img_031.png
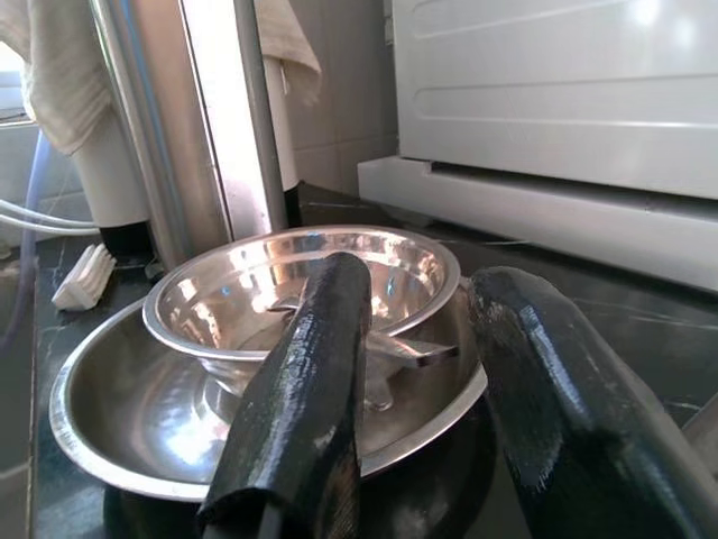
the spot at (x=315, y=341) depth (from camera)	6 cm.
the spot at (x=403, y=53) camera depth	52 cm.
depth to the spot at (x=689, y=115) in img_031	31 cm.
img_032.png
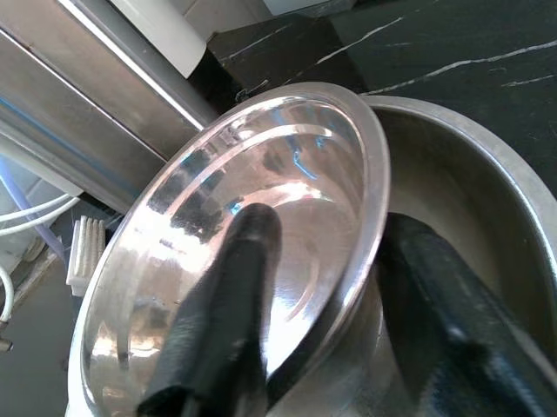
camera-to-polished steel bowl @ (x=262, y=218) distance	9 cm.
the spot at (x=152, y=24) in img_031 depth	30 cm.
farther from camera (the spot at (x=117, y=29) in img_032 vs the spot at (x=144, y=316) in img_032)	The spot at (x=117, y=29) in img_032.
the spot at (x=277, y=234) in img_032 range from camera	9 cm.
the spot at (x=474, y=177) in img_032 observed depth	12 cm.
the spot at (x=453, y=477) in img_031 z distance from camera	17 cm.
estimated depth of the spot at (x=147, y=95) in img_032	24 cm.
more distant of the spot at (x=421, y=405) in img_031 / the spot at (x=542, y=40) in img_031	The spot at (x=542, y=40) in img_031.
